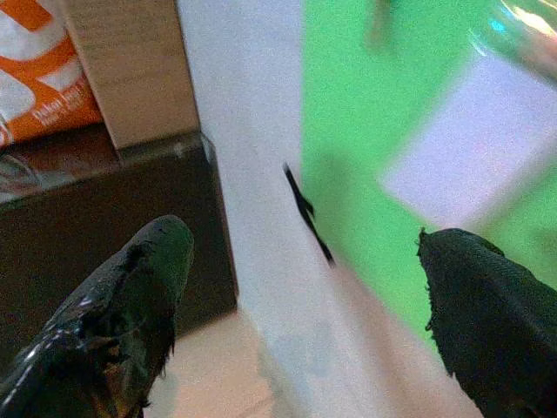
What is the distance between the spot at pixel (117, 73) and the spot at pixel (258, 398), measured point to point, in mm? Around 725 millimetres.
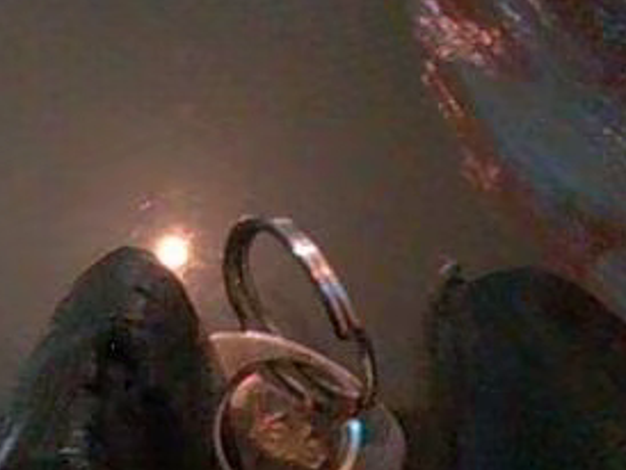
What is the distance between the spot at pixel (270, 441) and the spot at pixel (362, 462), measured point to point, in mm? Around 10 millimetres.
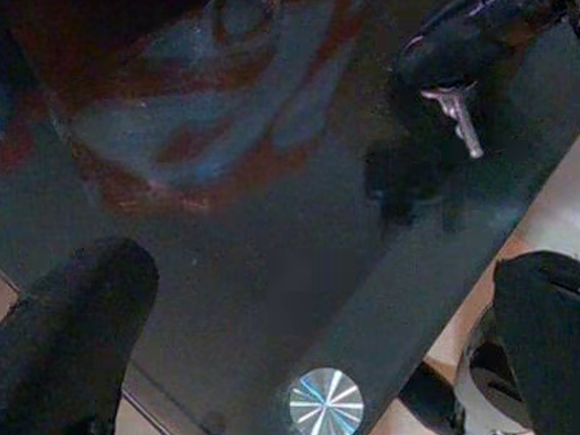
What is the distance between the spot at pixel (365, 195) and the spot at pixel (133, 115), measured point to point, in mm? Around 126 millimetres.
